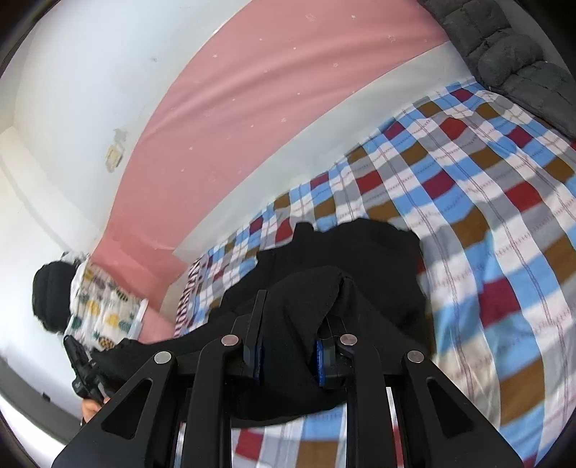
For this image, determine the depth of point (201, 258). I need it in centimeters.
104.8 cm
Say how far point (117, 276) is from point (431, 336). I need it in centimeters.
152.9 cm
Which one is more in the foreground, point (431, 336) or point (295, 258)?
point (431, 336)
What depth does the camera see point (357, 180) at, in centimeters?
59.5 cm
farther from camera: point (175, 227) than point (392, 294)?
yes
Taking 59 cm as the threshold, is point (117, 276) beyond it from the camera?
yes
